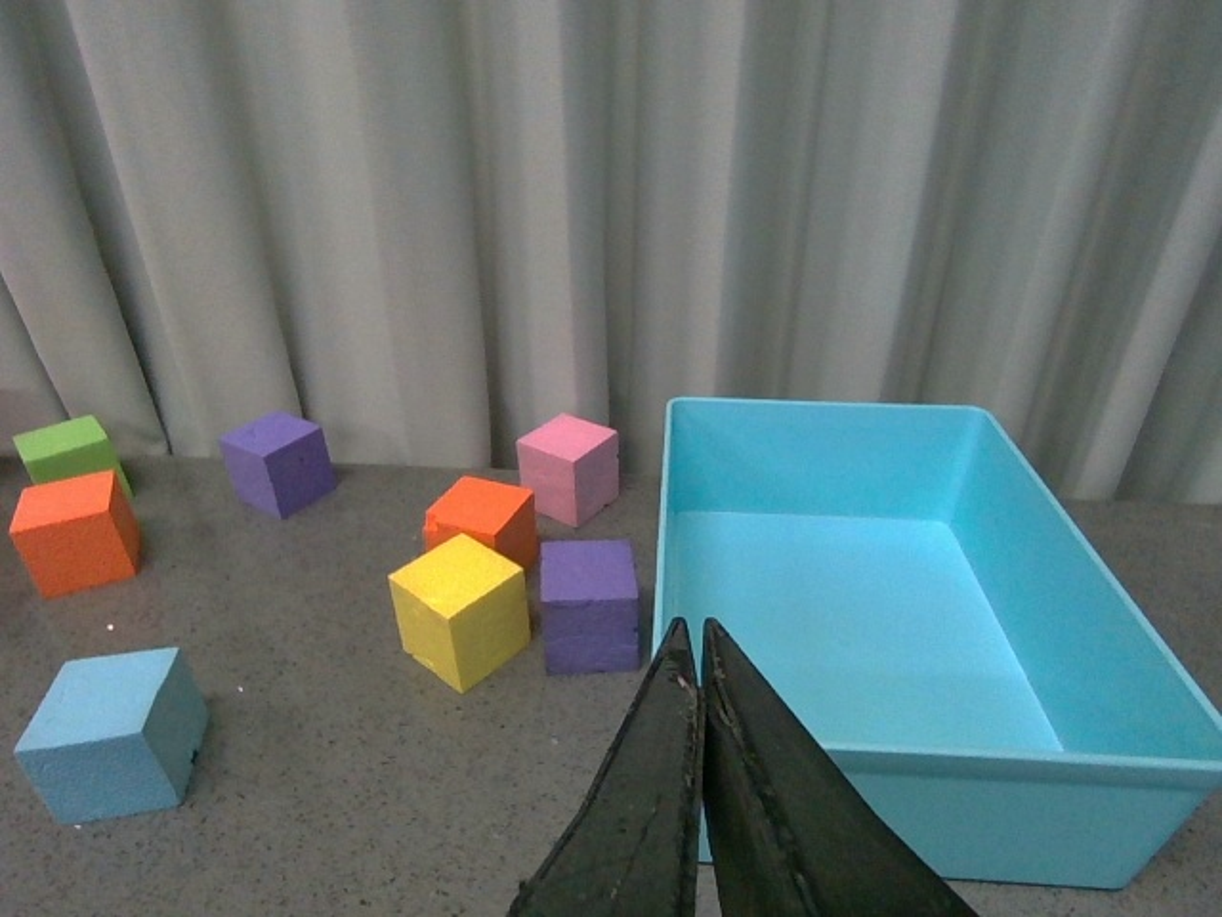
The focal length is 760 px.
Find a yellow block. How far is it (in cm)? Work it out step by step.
Position in the image: (461, 597)
Edges: (426, 555), (502, 664)
Apparent size = √((502 - 426)² + (664 - 555)²) = 133 px
True size ≈ 8.4 cm
Depth = focal length × true size / apparent size = 760 × 8.4 / 133 = 48.0 cm
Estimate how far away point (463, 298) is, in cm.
63.8
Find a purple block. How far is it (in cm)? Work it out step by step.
Position in the image: (277, 459)
Edges: (233, 484), (326, 445)
Apparent size = √((326 - 233)² + (484 - 445)²) = 101 px
True size ≈ 8.6 cm
Depth = focal length × true size / apparent size = 760 × 8.6 / 101 = 64.7 cm
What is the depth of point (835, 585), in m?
0.549
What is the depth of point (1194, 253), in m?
0.561
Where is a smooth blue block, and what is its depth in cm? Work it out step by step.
Position in the image: (107, 746)
Edges: (99, 658), (124, 815)
Apparent size = √((124 - 99)² + (815 - 658)²) = 159 px
True size ≈ 8.1 cm
Depth = focal length × true size / apparent size = 760 × 8.1 / 159 = 38.7 cm
